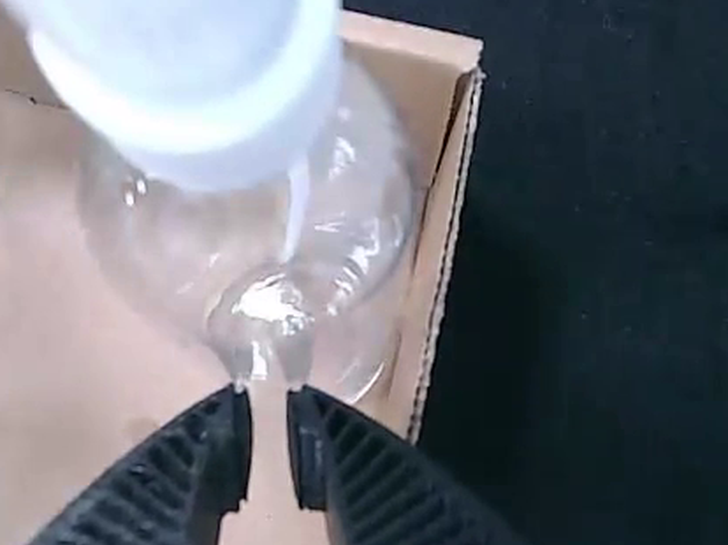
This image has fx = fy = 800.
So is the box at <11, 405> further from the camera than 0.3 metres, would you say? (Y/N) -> N
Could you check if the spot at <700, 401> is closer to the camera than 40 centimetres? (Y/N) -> Y
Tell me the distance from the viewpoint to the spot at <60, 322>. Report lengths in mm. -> 181 millimetres
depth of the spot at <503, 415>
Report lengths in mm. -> 175 millimetres
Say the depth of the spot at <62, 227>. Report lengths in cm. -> 19.0 centimetres
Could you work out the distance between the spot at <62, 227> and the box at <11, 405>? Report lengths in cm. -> 4.3 centimetres
